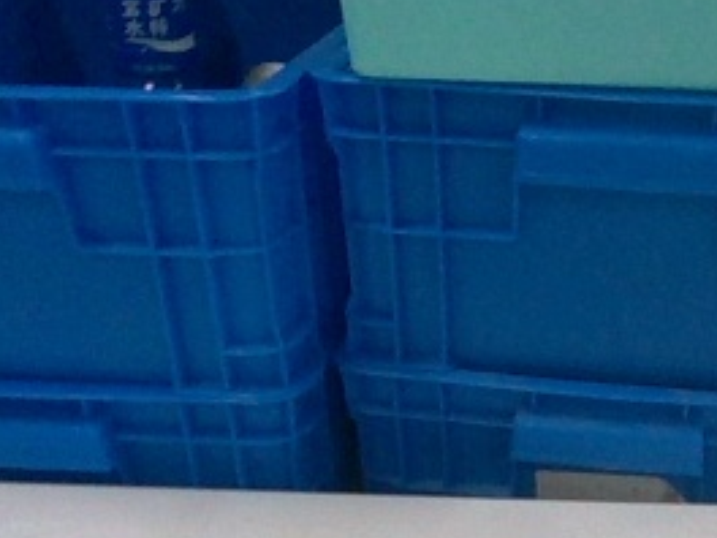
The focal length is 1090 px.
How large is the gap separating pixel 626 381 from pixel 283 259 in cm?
19.2

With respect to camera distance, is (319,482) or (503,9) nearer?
(503,9)

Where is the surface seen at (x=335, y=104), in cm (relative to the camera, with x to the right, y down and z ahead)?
(-0.9, -7.9, 56.3)

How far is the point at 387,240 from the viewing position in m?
0.58

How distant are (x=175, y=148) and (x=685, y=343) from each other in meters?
0.27

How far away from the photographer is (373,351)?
61.0cm

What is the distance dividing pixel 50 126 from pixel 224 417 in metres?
0.17

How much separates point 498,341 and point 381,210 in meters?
0.09

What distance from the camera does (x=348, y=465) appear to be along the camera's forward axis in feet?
2.16

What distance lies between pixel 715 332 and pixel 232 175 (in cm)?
25.6

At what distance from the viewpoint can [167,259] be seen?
0.57 metres

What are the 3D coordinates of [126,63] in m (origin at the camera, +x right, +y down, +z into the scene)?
(-0.165, -0.147, 0.881)

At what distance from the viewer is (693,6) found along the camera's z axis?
1.627 ft

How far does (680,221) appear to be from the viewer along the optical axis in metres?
0.54

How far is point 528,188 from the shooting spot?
55.3 cm

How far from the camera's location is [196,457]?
0.61m

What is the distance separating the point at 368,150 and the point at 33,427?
9.13 inches

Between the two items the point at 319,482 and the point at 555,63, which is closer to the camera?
the point at 555,63

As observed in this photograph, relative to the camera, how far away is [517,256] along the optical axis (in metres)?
0.57

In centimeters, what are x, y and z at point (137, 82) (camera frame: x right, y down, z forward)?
(-15.8, -13.4, 88.1)
